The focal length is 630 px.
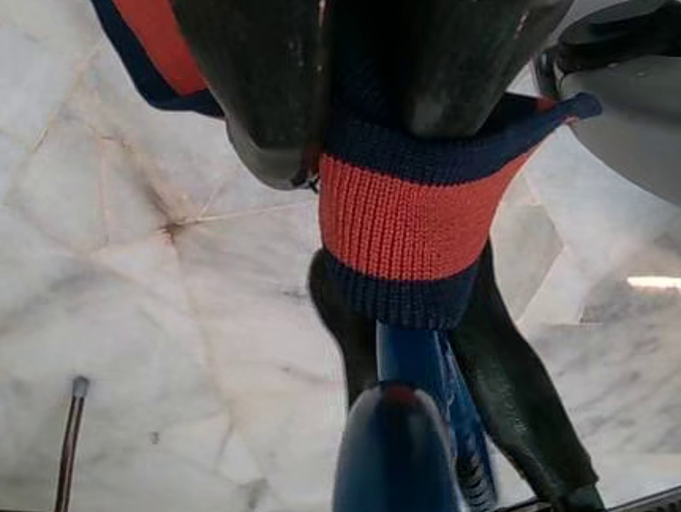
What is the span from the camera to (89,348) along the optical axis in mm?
1036

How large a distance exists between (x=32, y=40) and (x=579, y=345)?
95.4 centimetres

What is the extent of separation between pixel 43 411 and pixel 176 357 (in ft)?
0.935

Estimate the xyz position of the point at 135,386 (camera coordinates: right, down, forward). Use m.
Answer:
(-0.362, 0.230, 1.090)

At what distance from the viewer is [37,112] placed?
32.30 inches

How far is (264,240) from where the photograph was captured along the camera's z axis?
94.5 centimetres

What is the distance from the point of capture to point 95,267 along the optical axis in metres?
0.952

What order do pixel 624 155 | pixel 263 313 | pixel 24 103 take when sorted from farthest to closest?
1. pixel 263 313
2. pixel 24 103
3. pixel 624 155

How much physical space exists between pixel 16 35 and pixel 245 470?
2.853ft

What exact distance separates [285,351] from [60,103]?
1.730 feet

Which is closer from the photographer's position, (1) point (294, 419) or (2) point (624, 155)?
(2) point (624, 155)

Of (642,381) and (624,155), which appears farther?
(642,381)

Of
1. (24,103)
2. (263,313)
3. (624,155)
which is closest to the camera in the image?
(624,155)

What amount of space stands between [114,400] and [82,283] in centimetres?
25.6

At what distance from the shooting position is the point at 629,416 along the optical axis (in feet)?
3.889

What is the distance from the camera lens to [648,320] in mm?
1057

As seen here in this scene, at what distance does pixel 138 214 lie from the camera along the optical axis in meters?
0.908

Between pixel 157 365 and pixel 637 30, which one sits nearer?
pixel 637 30

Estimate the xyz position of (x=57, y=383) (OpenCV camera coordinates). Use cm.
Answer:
(-49.6, 22.4, 107.3)

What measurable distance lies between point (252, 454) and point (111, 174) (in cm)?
61.6

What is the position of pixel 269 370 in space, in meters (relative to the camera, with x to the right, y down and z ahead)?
(-0.124, 0.199, 1.089)

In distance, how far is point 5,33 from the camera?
2.508 ft

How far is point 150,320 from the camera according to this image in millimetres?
1011
